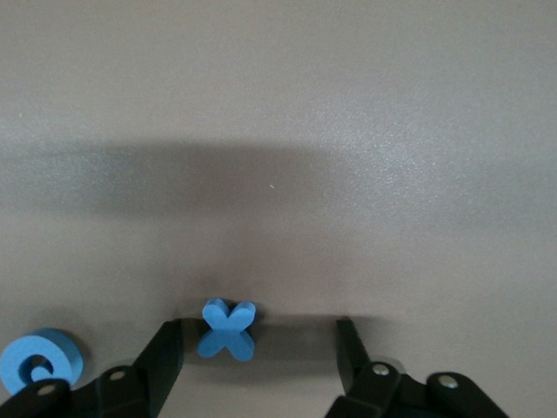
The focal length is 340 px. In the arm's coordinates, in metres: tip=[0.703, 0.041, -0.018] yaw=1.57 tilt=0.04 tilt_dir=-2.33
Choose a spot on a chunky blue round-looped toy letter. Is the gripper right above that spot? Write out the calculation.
Chunky blue round-looped toy letter: at (20, 370)
Spot straight below the gripper: (258, 333)
Gap right in the image ≈ -0.104 m
Gap up in the image ≈ -0.008 m
Image right, in the arm's axes = (cos(yaw), sin(yaw)) = (cos(1.57), sin(1.57)) = (0.001, 1.000)
Image up, in the arm's axes = (-sin(yaw), cos(yaw)) = (-1.000, 0.001)
Move = gap right * image right + gap up * image up = -0.104 * (0.001, 1.000) + (-0.008) * (-1.000, 0.001) = (0.008, -0.104) m
New position = tip + move = (0.703, 0.041) + (0.008, -0.104) = (0.711, -0.063) m
Length of the move = sqrt(0.008^2 + (-0.104)^2) = 0.104 m
Lined up (within 0.02 m)? 0.104 >= 0.02, so no
